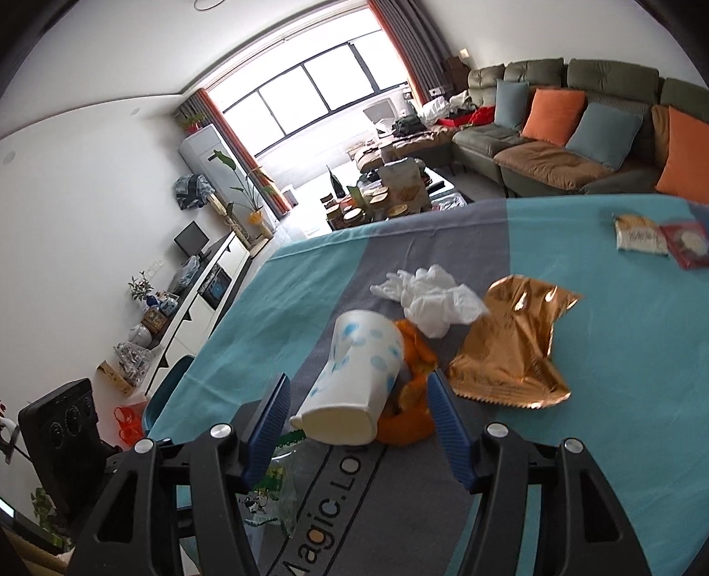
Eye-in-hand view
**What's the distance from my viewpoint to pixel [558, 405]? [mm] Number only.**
114

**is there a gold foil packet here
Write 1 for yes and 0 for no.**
1

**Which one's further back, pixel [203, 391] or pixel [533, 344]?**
pixel [203, 391]

